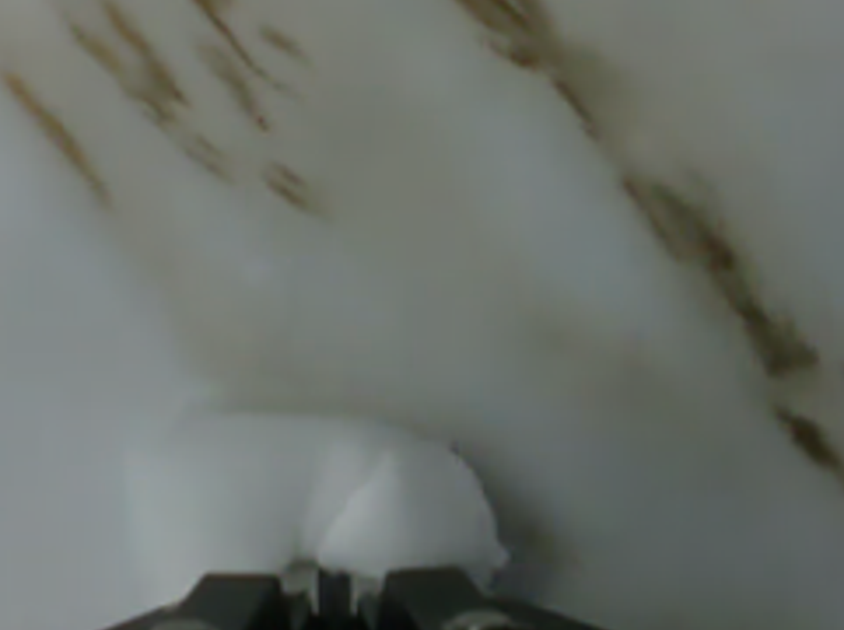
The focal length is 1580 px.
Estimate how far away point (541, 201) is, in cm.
25.8
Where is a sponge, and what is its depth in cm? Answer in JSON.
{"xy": [267, 491], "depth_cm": 25.2}
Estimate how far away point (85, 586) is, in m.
0.271
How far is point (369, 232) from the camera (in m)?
0.262
